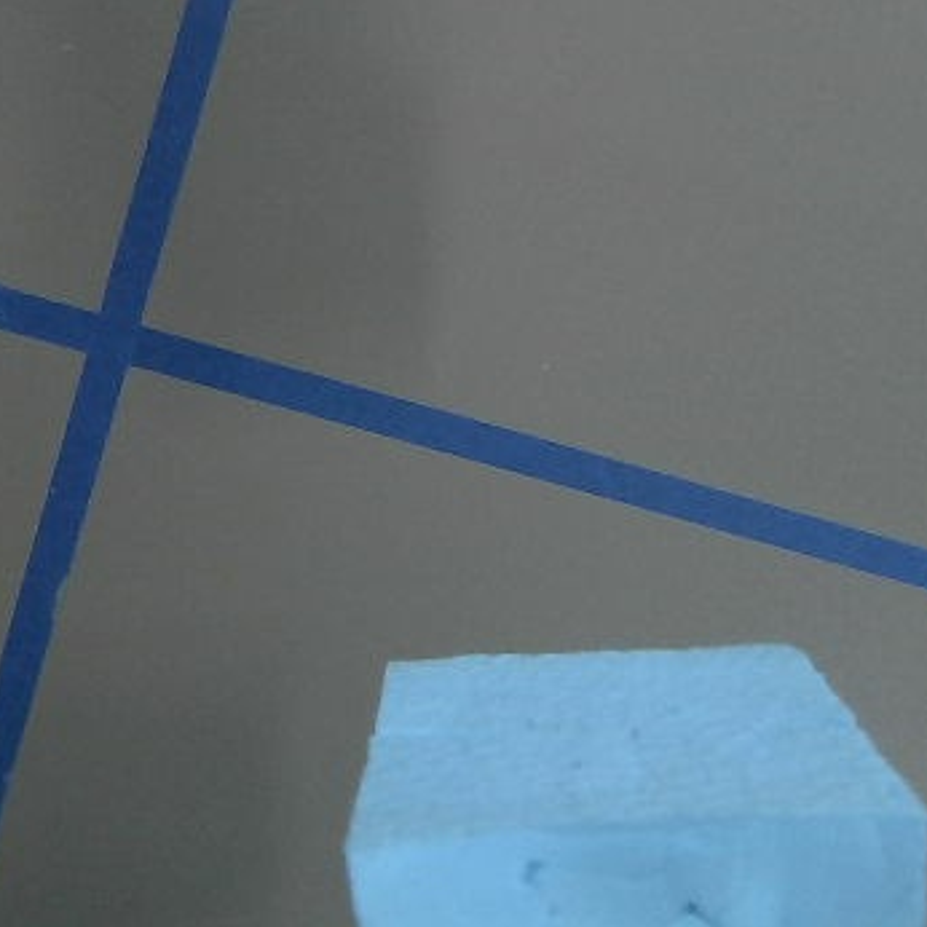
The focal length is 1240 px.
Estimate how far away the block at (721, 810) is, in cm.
9.8
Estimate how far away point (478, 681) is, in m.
0.13
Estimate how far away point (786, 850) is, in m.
0.10
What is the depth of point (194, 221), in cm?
29.6
